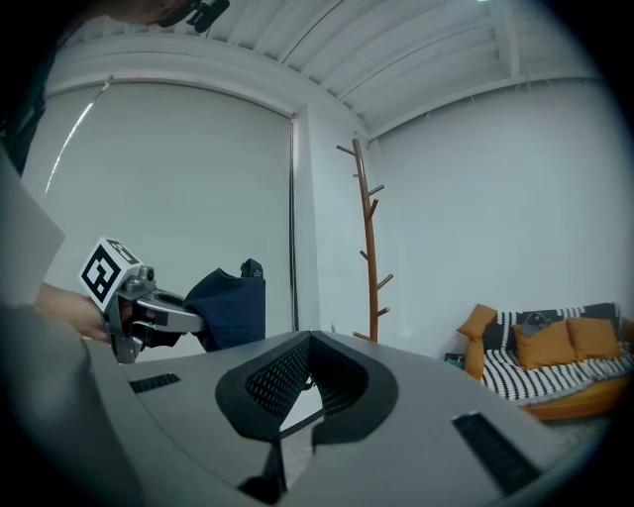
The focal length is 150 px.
Query: Is the separation between the spot at pixel x=221, y=337 and the camera under 9.4 centimetres?
Result: No
Query: The rack @ x=369, y=247 is how far from the camera? No need to be exact. Spell it out.
Result: Fifty-five centimetres
Query: Need depth of the spot at pixel x=382, y=245 from the camera. No need to be exact. Spell it out.
Result: One hundred thirty-eight centimetres
Query: depth from camera for the spot at pixel x=444, y=293
No need to be exact. Spell it out.
Result: One hundred two centimetres
Query: Need the camera-distance difference: the spot at pixel x=326, y=164 minus the spot at pixel x=178, y=214. No need to be exact. Spell it out.
Result: Thirty-six centimetres
Query: Which one's further back, the spot at pixel x=205, y=339 or the spot at pixel x=273, y=130?
Result: The spot at pixel x=273, y=130
